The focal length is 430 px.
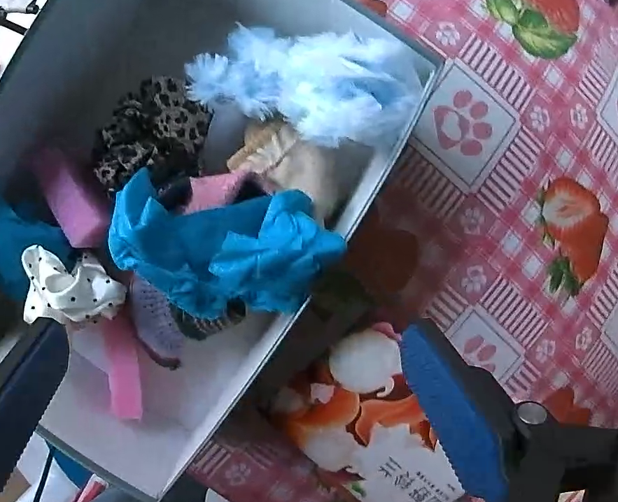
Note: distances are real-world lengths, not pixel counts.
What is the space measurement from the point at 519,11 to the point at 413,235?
0.196 metres

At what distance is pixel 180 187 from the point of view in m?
0.227

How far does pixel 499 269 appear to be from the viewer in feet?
0.962

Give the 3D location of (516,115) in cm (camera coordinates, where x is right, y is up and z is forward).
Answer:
(15.7, 9.3, 28.1)

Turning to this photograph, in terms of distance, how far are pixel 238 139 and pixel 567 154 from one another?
250mm

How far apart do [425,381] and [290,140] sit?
17.1 cm

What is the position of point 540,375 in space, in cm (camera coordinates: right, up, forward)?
(18.9, -10.3, 30.3)

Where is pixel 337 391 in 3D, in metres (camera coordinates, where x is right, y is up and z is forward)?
(0.018, -0.078, 0.233)

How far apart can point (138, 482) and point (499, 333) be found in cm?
26.3

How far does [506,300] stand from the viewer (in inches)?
11.64

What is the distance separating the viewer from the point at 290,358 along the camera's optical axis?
23.7cm

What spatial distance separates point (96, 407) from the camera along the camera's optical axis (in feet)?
0.829

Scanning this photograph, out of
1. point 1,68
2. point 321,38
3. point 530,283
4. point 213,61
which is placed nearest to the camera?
point 321,38

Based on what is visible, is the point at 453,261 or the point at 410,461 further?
the point at 453,261

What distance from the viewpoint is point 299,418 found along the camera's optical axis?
235 millimetres

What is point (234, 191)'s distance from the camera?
8.86 inches

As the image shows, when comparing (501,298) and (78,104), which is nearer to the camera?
(78,104)

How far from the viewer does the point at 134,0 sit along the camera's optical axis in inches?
9.71

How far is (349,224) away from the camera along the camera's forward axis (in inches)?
7.83

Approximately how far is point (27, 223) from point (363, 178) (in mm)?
201

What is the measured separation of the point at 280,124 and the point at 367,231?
0.095 meters

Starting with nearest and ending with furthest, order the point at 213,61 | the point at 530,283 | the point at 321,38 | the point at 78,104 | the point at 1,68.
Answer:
the point at 321,38, the point at 213,61, the point at 78,104, the point at 530,283, the point at 1,68

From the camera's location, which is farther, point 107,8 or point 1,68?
point 1,68
